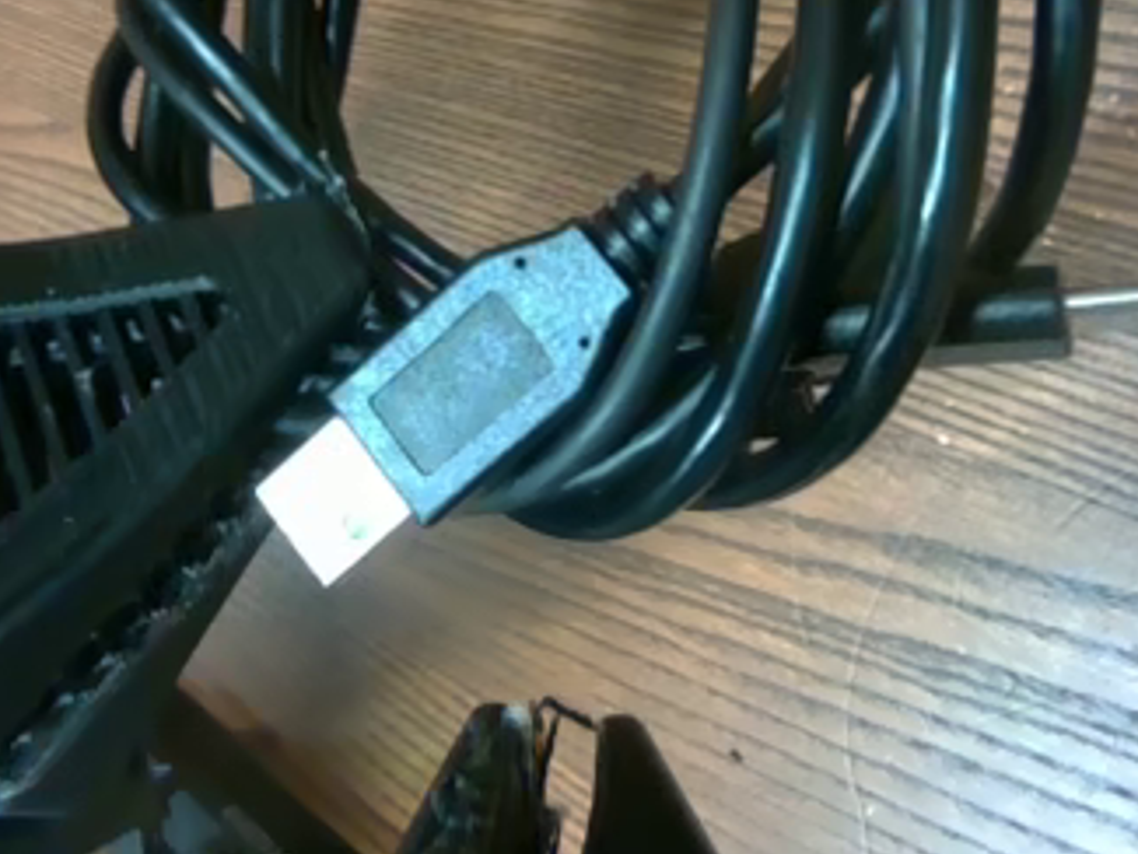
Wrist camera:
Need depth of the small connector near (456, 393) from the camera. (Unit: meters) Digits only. 0.116
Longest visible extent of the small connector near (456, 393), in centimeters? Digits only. 4.4
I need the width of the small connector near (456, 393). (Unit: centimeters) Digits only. 1.8
